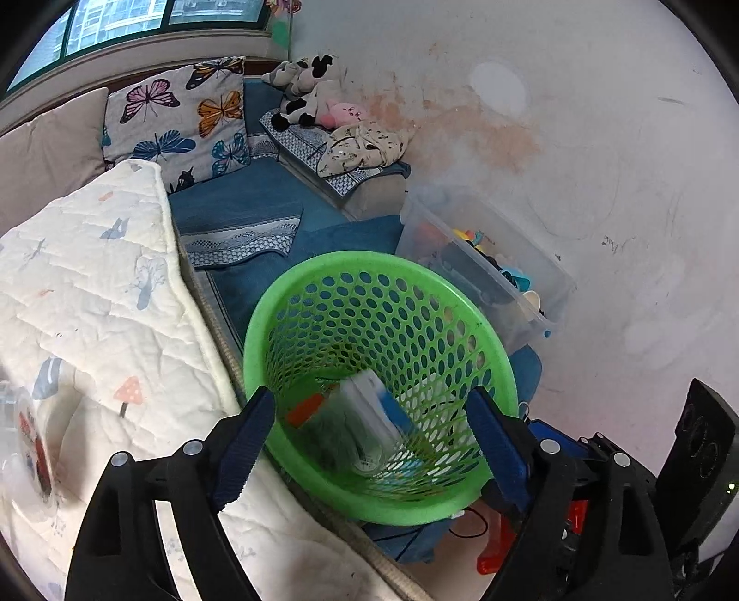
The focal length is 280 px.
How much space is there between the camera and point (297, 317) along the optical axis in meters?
0.292

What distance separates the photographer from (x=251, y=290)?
605mm

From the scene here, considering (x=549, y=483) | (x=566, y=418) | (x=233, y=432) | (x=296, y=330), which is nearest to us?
(x=549, y=483)

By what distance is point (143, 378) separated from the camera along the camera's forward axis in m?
0.157

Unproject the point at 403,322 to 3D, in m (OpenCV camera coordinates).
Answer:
(0.047, 0.010, 0.374)

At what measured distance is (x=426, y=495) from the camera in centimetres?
19.7

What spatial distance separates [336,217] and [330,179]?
0.128 meters

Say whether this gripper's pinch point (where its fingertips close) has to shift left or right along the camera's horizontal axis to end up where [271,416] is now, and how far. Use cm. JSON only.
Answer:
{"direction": "left", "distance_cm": 3.9}

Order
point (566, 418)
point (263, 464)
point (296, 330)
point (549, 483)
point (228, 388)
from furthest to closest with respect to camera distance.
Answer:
point (566, 418)
point (296, 330)
point (228, 388)
point (263, 464)
point (549, 483)

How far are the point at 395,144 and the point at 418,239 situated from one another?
0.444m

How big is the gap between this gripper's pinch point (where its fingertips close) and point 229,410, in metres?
0.107

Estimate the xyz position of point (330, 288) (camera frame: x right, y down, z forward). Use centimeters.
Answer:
(-4.0, -2.9, 30.7)

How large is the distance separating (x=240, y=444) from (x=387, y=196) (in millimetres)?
921

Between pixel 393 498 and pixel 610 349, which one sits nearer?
pixel 393 498

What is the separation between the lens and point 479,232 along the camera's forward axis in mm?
773

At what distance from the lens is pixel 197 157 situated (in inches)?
29.83

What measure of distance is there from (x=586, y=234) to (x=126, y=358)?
2.953ft

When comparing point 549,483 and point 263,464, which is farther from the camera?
point 263,464

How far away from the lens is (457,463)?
0.829 ft

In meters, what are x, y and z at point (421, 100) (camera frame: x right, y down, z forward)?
(0.178, -0.707, 0.734)

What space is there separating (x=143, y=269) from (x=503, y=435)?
30.2cm

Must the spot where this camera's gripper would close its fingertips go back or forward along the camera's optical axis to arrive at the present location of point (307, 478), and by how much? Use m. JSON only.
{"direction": "forward", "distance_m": 0.026}

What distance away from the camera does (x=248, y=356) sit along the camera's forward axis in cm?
18.9

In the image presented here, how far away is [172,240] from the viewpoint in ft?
0.803

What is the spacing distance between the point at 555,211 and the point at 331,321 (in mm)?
671

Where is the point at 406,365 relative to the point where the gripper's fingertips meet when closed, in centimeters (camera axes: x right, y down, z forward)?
(5.6, 4.0, 27.9)

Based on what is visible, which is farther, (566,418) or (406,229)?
(566,418)
